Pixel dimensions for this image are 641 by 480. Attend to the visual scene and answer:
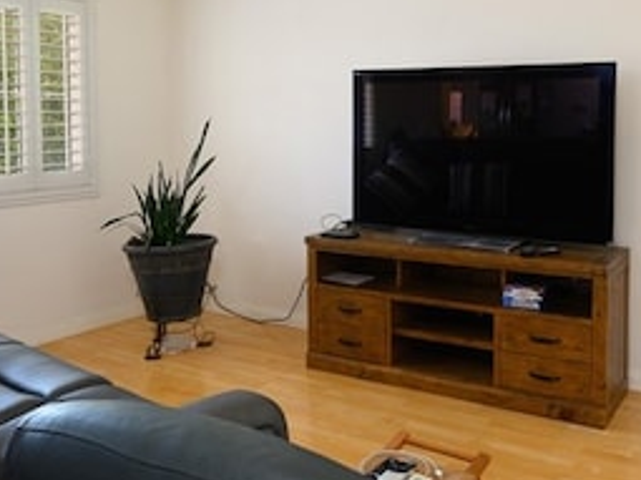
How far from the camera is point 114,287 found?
15.5 feet

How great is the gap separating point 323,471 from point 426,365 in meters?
2.95

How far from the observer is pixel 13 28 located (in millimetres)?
4010

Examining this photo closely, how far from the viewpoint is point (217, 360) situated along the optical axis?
3974 millimetres

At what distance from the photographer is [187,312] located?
413 cm

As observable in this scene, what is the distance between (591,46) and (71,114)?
312cm

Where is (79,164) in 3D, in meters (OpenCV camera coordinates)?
(-1.50, -0.50, 4.46)

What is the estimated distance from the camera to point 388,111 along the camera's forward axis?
142 inches

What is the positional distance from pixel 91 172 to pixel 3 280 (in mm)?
822

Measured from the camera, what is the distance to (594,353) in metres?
2.95

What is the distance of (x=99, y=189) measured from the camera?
15.0 ft

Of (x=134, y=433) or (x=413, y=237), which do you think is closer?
(x=134, y=433)

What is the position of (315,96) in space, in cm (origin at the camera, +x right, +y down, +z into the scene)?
(-2, -91, 420)

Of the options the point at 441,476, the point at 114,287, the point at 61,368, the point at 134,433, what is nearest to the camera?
the point at 134,433

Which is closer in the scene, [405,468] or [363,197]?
[405,468]

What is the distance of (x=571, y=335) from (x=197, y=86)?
303cm

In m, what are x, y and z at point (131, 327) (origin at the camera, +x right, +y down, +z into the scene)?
(-1.17, 0.52, 4.60)

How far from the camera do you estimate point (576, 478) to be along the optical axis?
260 centimetres

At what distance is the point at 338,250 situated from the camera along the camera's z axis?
3.61 meters

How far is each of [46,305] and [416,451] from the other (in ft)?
9.05

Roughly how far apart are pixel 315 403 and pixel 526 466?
41.1 inches

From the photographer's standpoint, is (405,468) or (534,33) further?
(534,33)

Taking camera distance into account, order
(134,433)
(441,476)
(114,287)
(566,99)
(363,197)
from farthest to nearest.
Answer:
(114,287)
(363,197)
(566,99)
(441,476)
(134,433)
